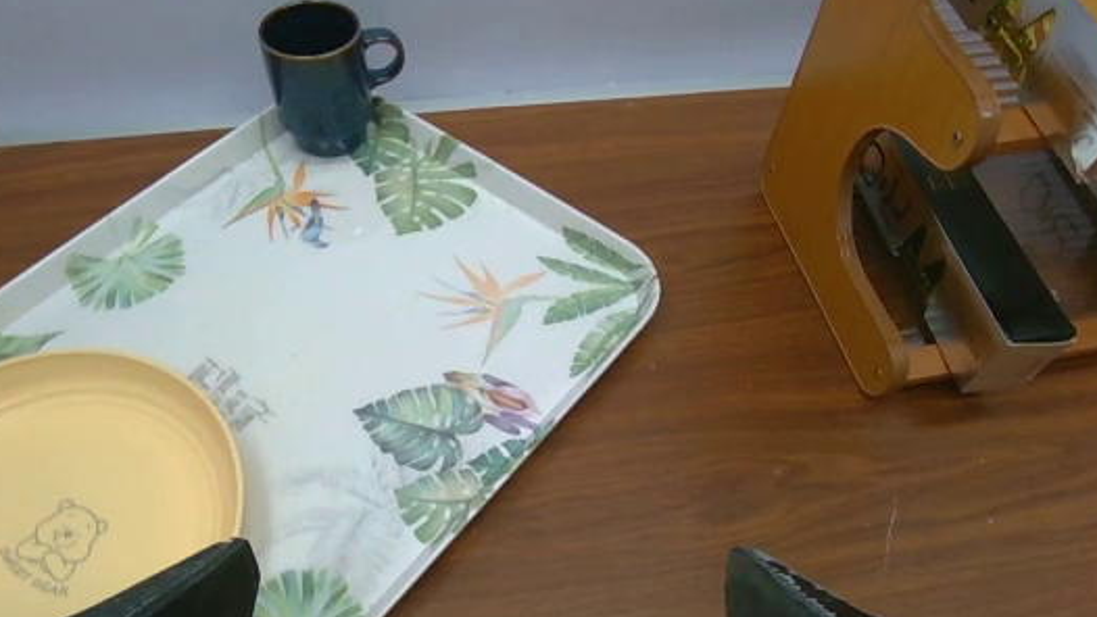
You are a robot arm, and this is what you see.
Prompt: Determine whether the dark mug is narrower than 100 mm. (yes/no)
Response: yes

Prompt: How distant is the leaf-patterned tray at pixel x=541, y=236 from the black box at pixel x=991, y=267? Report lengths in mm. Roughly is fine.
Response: 262

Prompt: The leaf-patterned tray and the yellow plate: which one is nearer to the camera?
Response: yellow plate

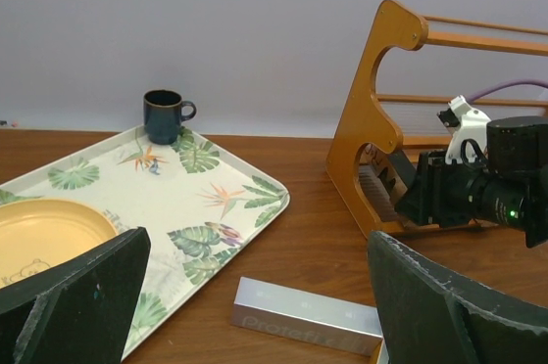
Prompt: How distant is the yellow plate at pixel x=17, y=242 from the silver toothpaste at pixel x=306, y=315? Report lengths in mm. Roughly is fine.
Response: 356

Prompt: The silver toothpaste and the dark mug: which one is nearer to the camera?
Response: silver toothpaste

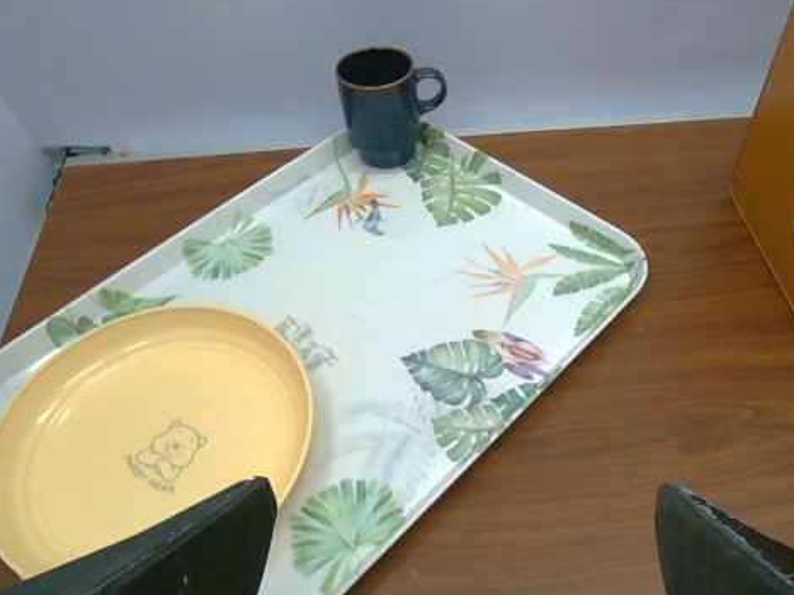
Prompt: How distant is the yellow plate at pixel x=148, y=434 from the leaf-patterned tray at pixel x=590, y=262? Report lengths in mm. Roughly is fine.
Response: 338

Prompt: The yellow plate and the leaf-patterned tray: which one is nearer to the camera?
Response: yellow plate

